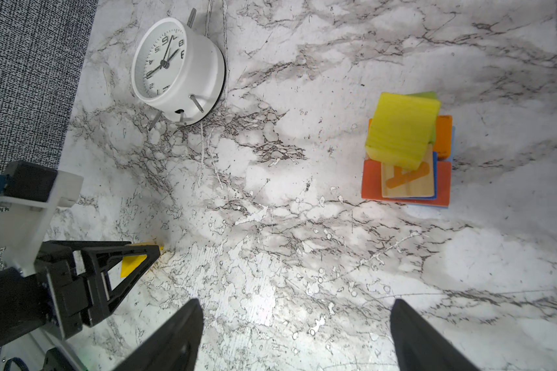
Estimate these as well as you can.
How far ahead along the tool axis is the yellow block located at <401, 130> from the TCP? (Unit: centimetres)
approx. 5.1 centimetres
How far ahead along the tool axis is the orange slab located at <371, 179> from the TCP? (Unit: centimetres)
approx. 9.5 centimetres
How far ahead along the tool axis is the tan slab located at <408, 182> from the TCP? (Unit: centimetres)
approx. 6.1 centimetres
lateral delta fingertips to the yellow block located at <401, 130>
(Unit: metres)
0.055 metres to the right
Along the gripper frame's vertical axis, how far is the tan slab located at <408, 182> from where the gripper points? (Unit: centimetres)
2.9 centimetres up
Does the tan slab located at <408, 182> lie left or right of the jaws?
right
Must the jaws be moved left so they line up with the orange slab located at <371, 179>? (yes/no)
no
